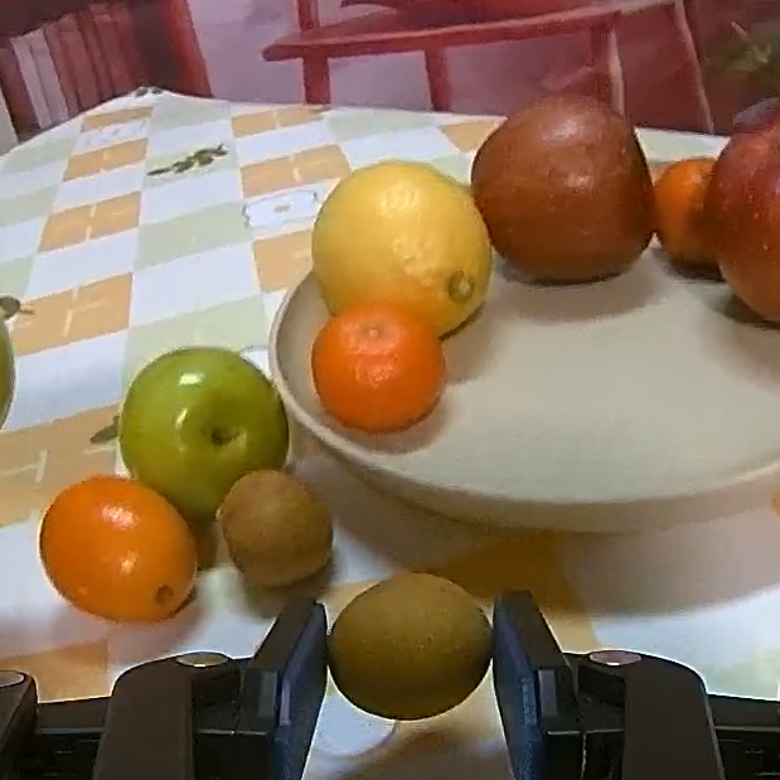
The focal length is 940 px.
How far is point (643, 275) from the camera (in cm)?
31.2
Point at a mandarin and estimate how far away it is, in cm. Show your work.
Pixel: (378, 368)
Edges: (313, 380), (444, 358)
Size in pixels = √((444 - 313)² + (380 - 358)²) = 133 px
Physical size ≈ 3.6 cm
Distance = focal length × physical size / size in pixels = 940 × 3.6 / 133 = 25.4 cm
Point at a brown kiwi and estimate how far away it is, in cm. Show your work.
Pixel: (410, 645)
Edges: (410, 572), (410, 721)
Size in pixels = 721 - 572 = 149 px
Physical size ≈ 2.4 cm
Distance = focal length × physical size / size in pixels = 940 × 2.4 / 149 = 15.1 cm
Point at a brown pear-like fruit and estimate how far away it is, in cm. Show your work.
Pixel: (563, 189)
Edges: (529, 104), (600, 279)
Size in pixels = √((600 - 529)² + (279 - 104)²) = 189 px
Physical size ≈ 6.2 cm
Distance = focal length × physical size / size in pixels = 940 × 6.2 / 189 = 30.8 cm
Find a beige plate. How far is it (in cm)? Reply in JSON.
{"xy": [706, 450], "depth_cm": 23.6}
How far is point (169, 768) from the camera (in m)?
0.08
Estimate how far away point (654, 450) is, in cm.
24.1
